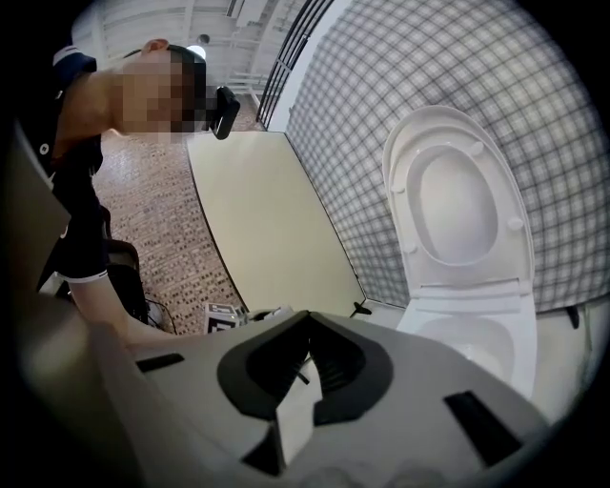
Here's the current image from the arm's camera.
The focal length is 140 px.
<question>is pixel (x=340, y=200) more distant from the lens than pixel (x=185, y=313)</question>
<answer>no</answer>
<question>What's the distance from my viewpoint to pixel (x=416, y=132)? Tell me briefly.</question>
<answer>Roughly 10.7 in.</answer>
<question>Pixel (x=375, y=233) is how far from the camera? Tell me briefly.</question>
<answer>32.5 in from the camera.</answer>
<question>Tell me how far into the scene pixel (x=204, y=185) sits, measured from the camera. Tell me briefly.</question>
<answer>The depth is 29.8 in.</answer>
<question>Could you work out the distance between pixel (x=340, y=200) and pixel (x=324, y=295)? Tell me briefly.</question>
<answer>I get 27.4 in.</answer>
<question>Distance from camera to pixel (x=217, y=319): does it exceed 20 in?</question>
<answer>no</answer>
